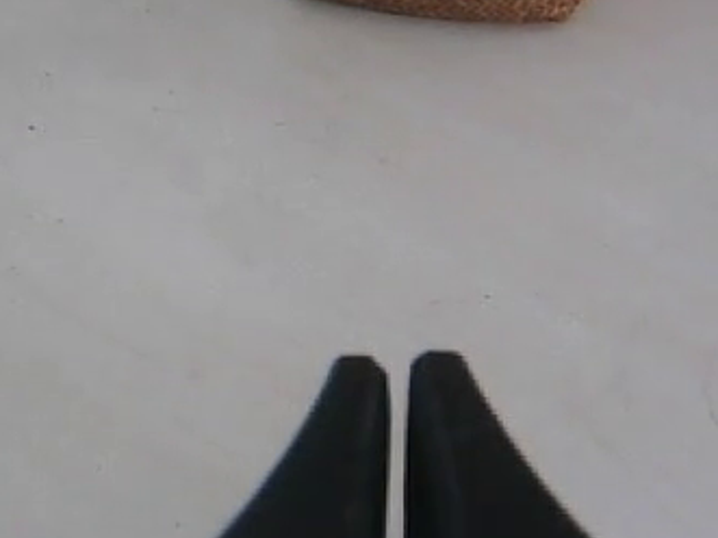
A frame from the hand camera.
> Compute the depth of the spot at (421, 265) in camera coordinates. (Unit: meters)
The camera is 0.465 meters from the spot at (421, 265).
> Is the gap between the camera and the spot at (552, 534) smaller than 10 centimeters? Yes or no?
Yes
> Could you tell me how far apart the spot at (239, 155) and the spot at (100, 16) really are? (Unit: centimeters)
Best guess: 13.6 centimeters.
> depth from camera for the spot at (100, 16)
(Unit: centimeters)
Somewhere near 57.6 centimeters.
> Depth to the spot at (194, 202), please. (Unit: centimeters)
The spot at (194, 202) sits about 49.0 centimeters away.
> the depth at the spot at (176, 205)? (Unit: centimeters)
I'd estimate 49.0 centimeters.
